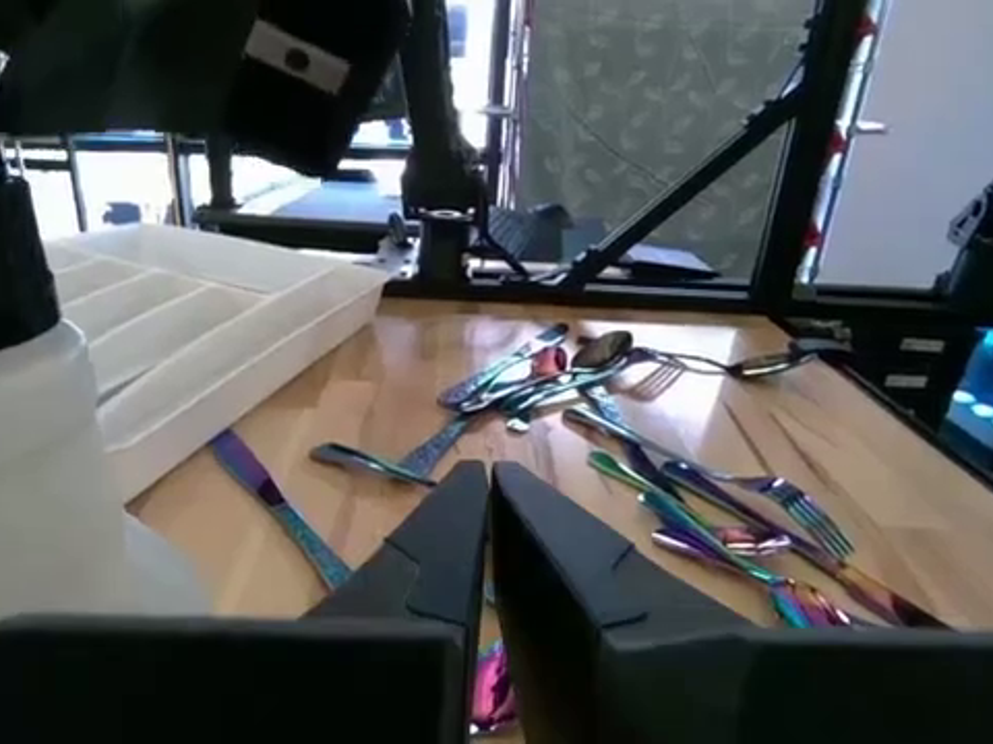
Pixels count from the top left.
Asked to hand over the right-hand one of the two as seen in the picture, which would you give, the slim dark-looking utensil handle at 423,457 or the dark utensil at 238,461? Answer: the slim dark-looking utensil handle
If a robot that mixes up left and right were told to grab the one on the right in this view, which of the slim dark-looking utensil handle at 423,457 or the dark utensil at 238,461 would it grab? Answer: the dark utensil
Which direction of camera yaw, left or right, would bring the white compartmented tray at 201,360 closer to the middle of the image? Answer: left
If I flick the white compartmented tray at 201,360 sideways toward whichever left-or-right border of the image is closest, does it go left or right? Answer: left
